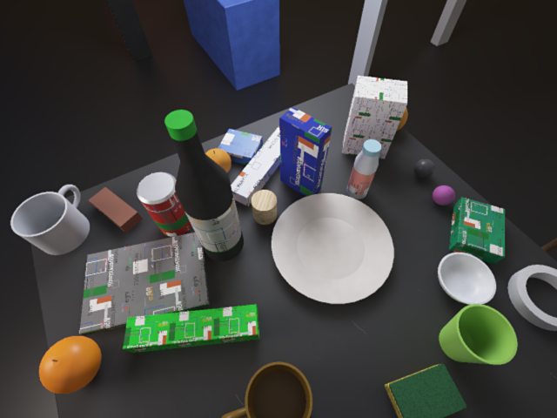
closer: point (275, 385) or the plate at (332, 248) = point (275, 385)
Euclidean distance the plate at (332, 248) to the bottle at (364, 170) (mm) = 155
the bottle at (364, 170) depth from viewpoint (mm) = 559
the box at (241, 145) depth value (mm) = 682
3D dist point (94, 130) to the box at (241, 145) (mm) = 1338
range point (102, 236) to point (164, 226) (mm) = 143
